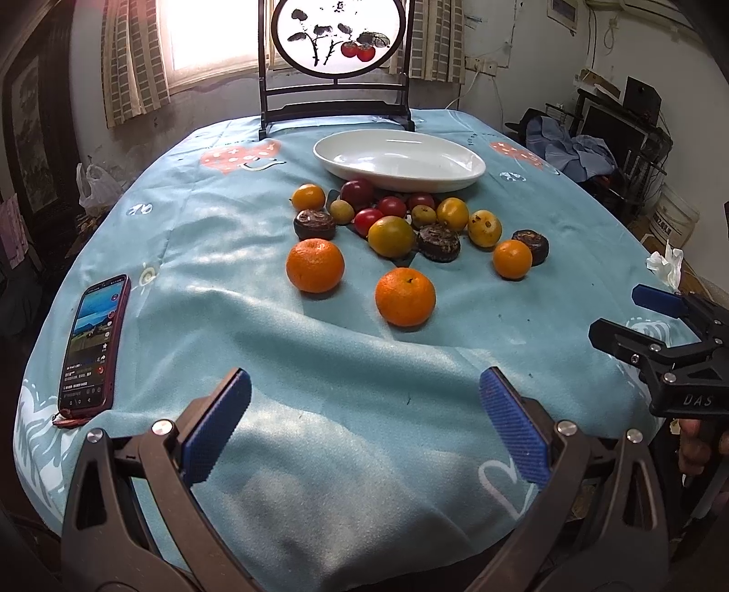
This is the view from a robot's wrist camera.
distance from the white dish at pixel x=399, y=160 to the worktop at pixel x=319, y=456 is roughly 42.5cm
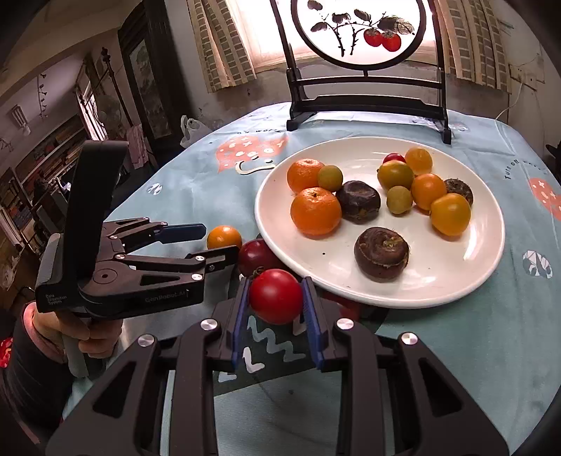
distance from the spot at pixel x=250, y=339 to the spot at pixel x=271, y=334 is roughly 1.6cm
